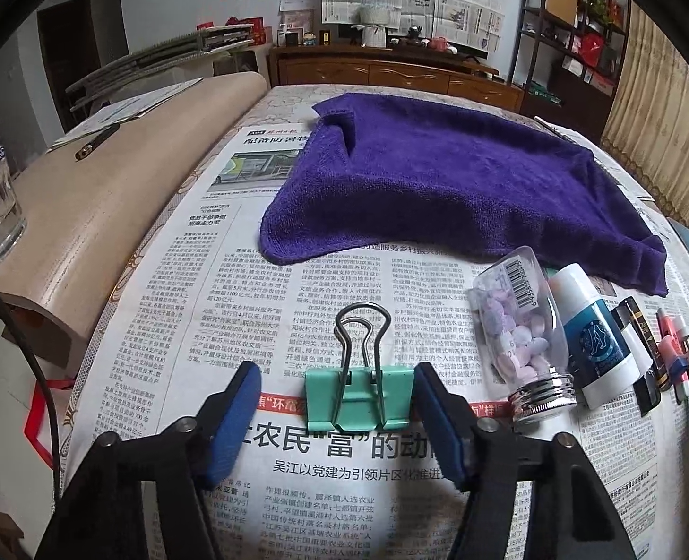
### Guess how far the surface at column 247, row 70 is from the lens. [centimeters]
It's 149.0 cm away.

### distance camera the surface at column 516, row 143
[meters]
I'd estimate 0.282 m.

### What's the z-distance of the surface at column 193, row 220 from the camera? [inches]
Estimated at 7.4 in.

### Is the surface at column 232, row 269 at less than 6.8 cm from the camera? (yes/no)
No

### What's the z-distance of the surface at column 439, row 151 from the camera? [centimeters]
I'd say 25.4 cm.

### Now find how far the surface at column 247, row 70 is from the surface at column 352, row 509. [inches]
They're about 84.5 in apart.

